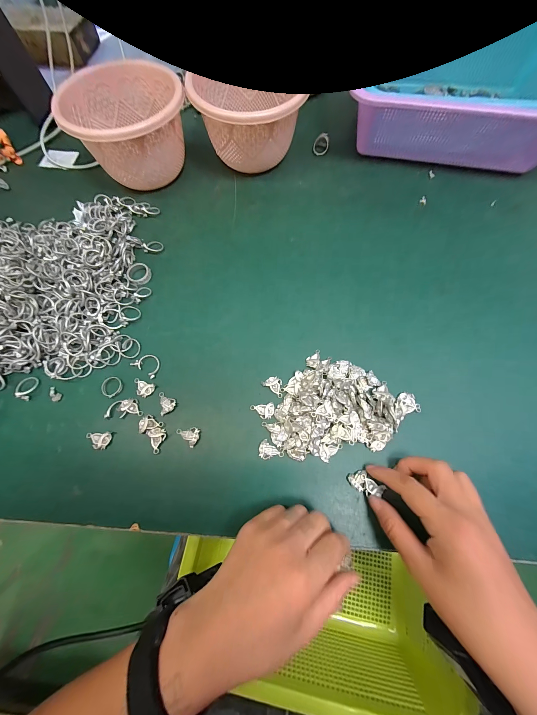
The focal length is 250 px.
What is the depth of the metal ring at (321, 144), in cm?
37.4
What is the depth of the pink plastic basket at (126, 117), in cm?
33.3
